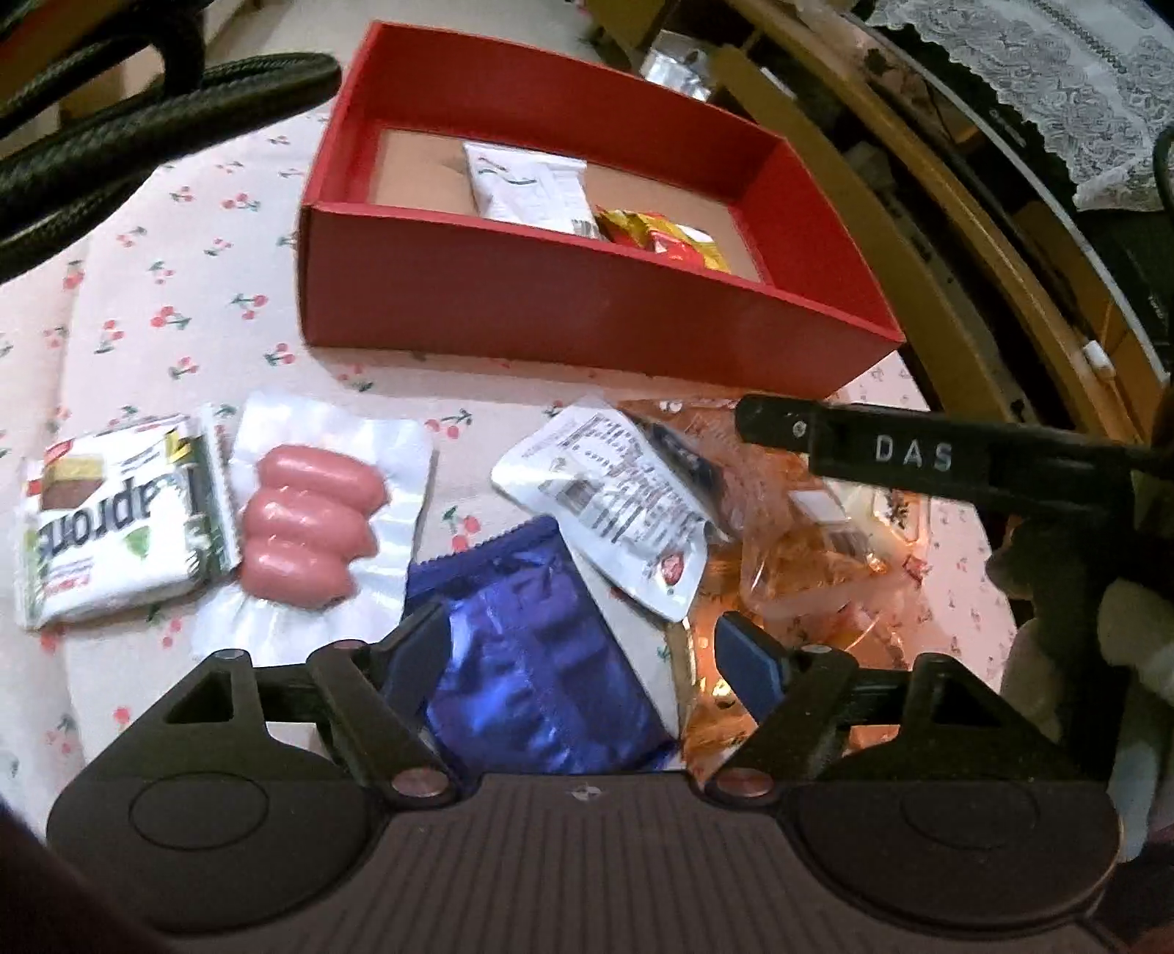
Input: Laying a cloth over one half of the frame, left or right, which half leaves the white wafer packet at (118, 522) uncovered?
Options: left | right
Output: right
Input: Suppose a pointer is wrongly resting on the white sachet at (610, 507) instead of the white wafer packet at (118, 522). To fix it, should it slide right or left in the picture?
Options: left | right
Output: left
Input: Suppose someone stood far beyond both objects, looking straight back toward the camera. Which would be nearer to them, the white sachet at (610, 507) or the white wafer packet at (118, 522)?
Options: the white sachet | the white wafer packet
Output: the white sachet
Input: To get the orange bag at (800, 558) centred in the shot as soon as possible, should the camera turn left or right?
Options: right | left
Output: right
Input: To bring the camera into contact with one of the white wafer packet at (118, 522) or the white sachet at (610, 507), which needs more travel?
Options: the white sachet | the white wafer packet
Output: the white sachet
Input: Which way should the wrist camera pan, left or right, to push the orange bag at (800, 558) out of the image soonest?
Options: right | left
Output: left
